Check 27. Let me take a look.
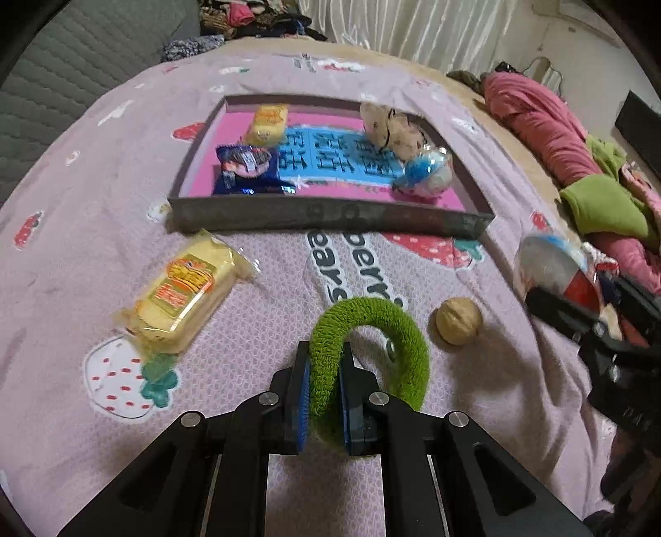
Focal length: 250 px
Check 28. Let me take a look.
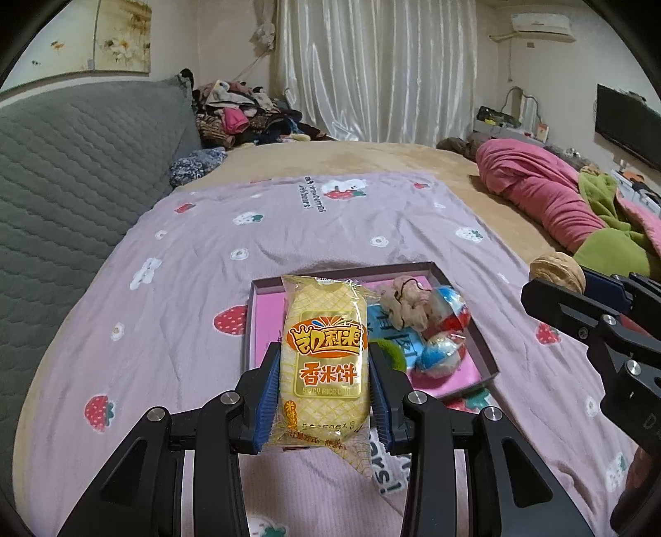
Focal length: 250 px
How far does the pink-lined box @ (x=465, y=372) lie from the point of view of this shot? approx. 285 mm
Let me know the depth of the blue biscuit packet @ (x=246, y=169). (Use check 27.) approx. 190 mm
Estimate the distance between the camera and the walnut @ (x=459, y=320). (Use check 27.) approx. 149 mm
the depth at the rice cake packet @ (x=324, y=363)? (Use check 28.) approx. 102 mm
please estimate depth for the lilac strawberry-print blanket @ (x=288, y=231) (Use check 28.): approx. 522 mm
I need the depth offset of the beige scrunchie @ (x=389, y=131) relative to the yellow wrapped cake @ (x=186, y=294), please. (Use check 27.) approx. 105 mm
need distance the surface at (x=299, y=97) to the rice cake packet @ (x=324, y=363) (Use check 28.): approx. 2499 mm
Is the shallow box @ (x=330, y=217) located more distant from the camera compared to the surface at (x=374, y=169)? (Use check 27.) no
